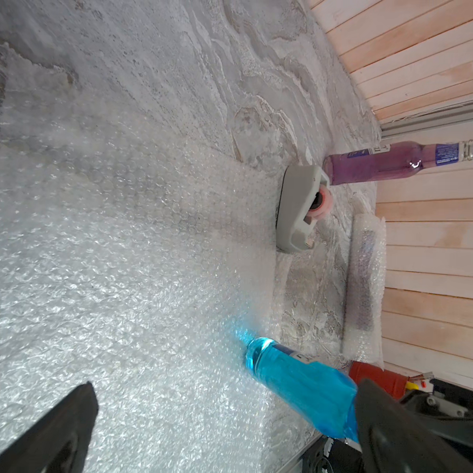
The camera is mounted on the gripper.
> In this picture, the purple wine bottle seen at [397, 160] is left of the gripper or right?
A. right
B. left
A.
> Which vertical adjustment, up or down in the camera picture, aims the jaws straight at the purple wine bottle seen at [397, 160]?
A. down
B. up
B.
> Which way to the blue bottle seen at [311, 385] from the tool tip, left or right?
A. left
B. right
B.
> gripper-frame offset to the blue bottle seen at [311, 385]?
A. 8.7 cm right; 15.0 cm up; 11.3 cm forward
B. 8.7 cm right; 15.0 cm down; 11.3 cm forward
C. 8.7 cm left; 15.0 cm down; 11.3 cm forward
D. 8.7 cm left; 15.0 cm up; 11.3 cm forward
B.
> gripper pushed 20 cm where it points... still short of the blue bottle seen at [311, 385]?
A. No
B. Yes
A.
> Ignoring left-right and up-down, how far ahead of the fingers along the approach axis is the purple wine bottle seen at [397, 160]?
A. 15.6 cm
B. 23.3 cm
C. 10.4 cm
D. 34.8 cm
D.
